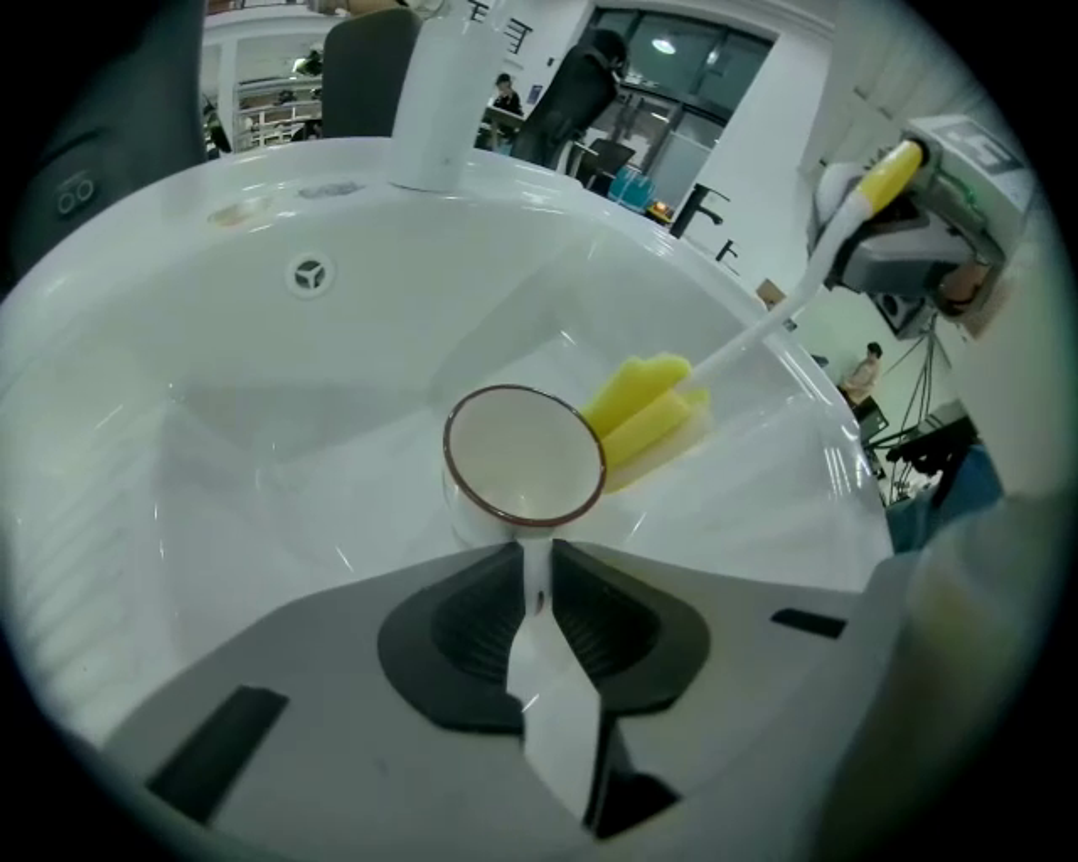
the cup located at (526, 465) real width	3 inches
